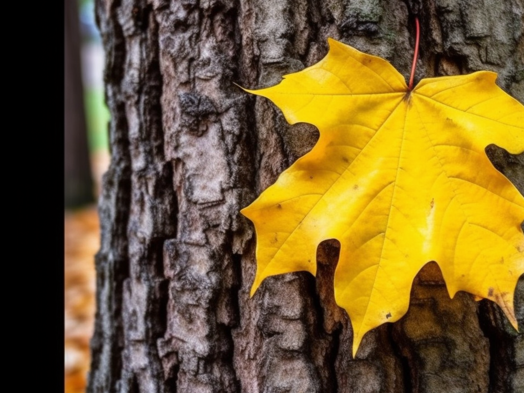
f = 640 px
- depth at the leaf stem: 34.5 cm.
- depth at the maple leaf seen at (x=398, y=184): 32.8 cm.
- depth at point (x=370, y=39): 35.7 cm.
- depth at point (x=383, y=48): 35.8 cm.
